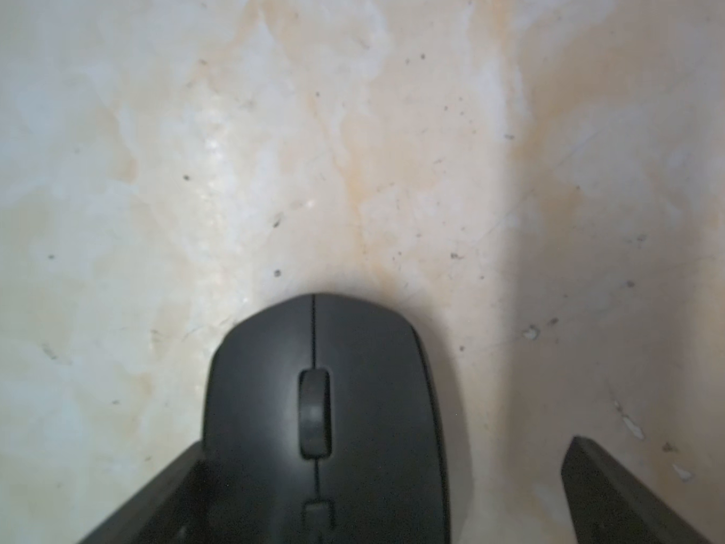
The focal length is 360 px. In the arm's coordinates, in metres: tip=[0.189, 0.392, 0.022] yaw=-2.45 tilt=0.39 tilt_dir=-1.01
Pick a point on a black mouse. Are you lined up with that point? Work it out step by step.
Black mouse: at (323, 431)
Going straight down, the gripper lands at: (398, 446)
Gap right in the picture: about -0.017 m
Gap up in the picture: about 0.014 m
Picture right, in the arm's axes = (cos(yaw), sin(yaw)) = (cos(-2.45), sin(-2.45)) = (-0.770, -0.638)
Picture up, in the arm's axes = (-sin(yaw), cos(yaw)) = (0.638, -0.770)
Move = gap right * picture right + gap up * picture up = -0.017 * (-0.770, -0.638) + 0.014 * (0.638, -0.770) = (0.022, 0.000) m
New position = tip + move = (0.189, 0.392) + (0.022, 0.000) = (0.211, 0.392) m
Distance to move = sqrt(0.022^2 + 0.000^2) = 0.022 m
Lined up (within 0.02 m)? 0.022 >= 0.02, so no
